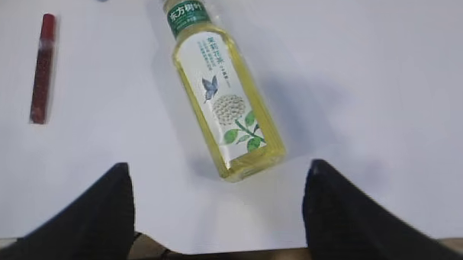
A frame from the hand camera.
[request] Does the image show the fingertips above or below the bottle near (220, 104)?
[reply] below
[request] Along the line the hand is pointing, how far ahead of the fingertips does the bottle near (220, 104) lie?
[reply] about 17.6 cm
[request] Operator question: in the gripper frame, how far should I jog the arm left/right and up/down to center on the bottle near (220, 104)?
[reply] 0.6 cm right, 6.2 cm down
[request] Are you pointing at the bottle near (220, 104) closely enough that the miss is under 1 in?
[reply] no
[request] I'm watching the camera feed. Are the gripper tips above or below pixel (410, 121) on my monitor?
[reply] below
